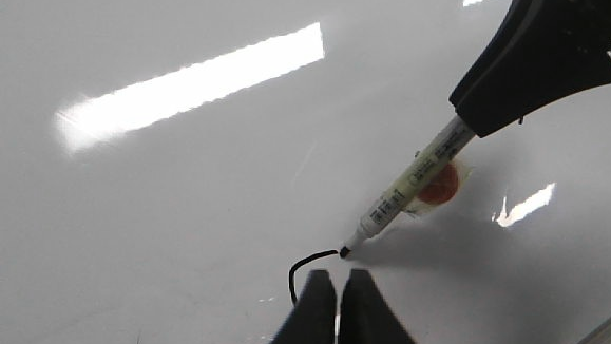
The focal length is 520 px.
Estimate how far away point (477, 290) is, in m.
0.33
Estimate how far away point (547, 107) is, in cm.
40.6
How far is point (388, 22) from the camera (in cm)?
39.0
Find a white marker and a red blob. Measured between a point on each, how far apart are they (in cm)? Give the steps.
White marker: pixel (456, 135), depth ≈ 26.4 cm
Red blob: pixel (444, 186), depth ≈ 28.3 cm
Gap in the image plane ≈ 2.7 cm
Depth gap = 28.3 - 26.4 = 1.9 cm
Straight-line distance = sqrt(gap in the image plane^2 + depth gap^2) = sqrt(2.7^2 + 1.9^2) = 3.3 cm
